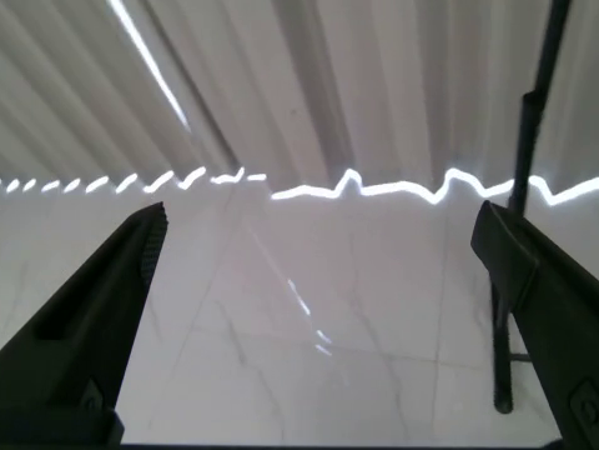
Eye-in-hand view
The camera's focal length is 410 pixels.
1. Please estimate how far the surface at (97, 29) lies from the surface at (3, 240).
1.19 m.
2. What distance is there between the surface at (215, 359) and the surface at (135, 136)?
0.99 m.
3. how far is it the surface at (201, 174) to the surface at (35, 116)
0.76 m.
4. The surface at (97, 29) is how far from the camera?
1.31 m.
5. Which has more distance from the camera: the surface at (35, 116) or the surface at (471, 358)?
The surface at (35, 116).
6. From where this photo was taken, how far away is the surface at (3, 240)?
1.88 m.
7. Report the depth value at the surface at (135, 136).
1.67 m.
